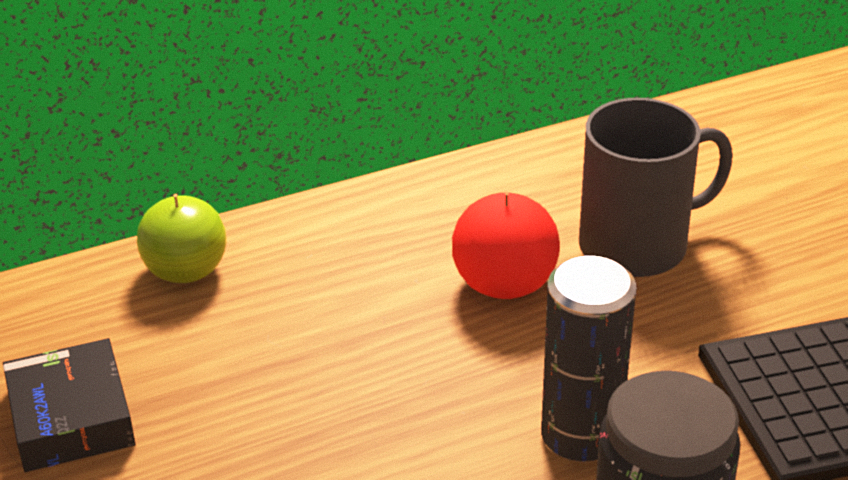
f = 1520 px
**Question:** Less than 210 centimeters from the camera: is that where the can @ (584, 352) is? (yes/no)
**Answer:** yes

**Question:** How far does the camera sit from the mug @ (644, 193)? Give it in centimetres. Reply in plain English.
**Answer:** The camera is 107.8 centimeters from the mug @ (644, 193).

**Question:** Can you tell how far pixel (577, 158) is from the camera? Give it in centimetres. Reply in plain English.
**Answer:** Close to 124.6 centimeters.

